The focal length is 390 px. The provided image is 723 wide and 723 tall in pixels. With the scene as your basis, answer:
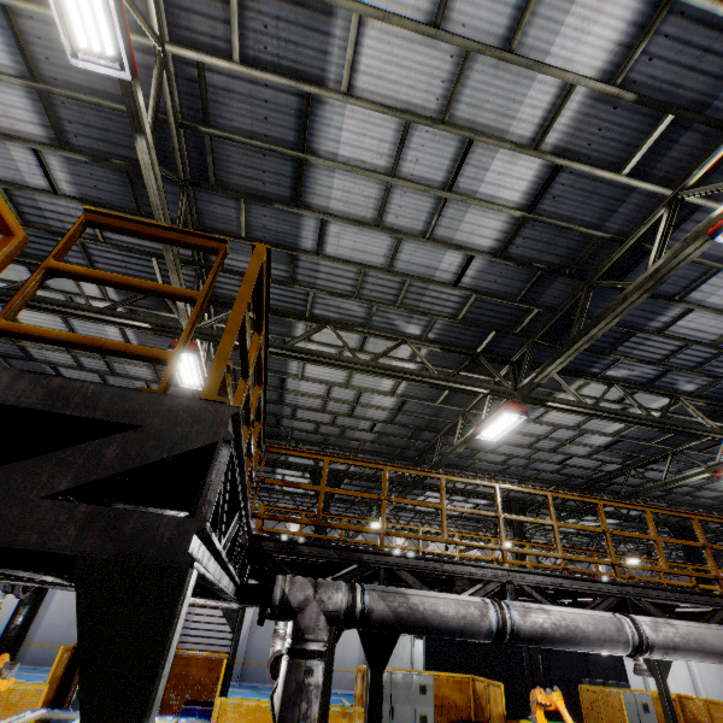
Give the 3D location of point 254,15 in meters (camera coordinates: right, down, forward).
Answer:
(-1.29, -4.19, 4.64)

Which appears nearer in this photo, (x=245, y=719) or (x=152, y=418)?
(x=152, y=418)

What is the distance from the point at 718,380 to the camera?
9.70 meters

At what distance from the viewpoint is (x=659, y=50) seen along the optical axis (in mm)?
4564

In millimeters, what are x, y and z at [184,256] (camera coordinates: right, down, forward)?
(-3618, -2167, 7920)

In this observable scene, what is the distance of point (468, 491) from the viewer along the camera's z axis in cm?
1569

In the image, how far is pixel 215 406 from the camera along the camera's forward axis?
213 centimetres

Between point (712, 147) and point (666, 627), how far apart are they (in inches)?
268

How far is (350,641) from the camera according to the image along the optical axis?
2470 centimetres

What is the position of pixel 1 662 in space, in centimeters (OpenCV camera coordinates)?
(-647, 541, 702)

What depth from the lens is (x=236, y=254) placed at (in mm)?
7772

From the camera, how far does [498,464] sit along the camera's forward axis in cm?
1559

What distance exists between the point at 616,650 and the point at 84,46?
9421mm

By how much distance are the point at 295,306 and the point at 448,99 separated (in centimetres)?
514

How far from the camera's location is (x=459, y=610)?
4990mm

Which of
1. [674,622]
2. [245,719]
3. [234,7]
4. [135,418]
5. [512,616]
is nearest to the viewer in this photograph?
[135,418]

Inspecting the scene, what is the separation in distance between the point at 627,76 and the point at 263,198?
17.7ft

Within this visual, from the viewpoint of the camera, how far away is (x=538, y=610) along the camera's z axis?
5241 millimetres

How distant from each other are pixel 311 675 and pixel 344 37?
24.7ft

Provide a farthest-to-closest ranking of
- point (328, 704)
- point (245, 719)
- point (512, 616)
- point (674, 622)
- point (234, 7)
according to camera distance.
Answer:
point (245, 719) → point (328, 704) → point (674, 622) → point (512, 616) → point (234, 7)

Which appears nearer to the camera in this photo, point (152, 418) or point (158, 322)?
point (152, 418)

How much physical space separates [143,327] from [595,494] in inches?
731

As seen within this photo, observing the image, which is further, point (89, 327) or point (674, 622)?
point (89, 327)
